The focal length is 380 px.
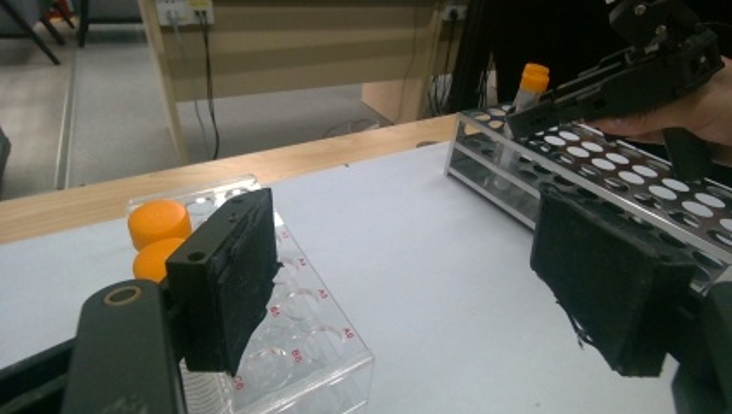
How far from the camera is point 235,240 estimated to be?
0.077 m

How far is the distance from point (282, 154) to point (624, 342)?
0.436m

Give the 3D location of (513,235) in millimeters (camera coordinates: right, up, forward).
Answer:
(136, -26, 343)

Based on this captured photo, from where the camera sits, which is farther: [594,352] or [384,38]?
[384,38]

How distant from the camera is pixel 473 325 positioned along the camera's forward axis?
0.259 meters

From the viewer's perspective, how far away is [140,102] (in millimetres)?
2179

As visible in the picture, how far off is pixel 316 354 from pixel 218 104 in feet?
7.614

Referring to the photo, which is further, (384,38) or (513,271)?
(384,38)

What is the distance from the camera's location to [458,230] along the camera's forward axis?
343 mm

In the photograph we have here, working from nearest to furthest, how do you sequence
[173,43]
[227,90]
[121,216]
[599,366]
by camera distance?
[599,366] < [121,216] < [173,43] < [227,90]

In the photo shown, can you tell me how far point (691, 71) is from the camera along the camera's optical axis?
0.249 meters

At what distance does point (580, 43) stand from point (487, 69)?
0.409 metres

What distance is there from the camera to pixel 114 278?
26.5 centimetres

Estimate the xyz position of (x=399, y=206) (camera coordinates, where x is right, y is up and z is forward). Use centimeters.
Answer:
(3.3, 0.1, 36.5)

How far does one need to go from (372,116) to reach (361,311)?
80.38 inches

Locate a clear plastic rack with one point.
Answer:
(294, 344)

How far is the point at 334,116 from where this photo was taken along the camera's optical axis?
2.182 m

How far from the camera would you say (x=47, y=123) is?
1884 mm
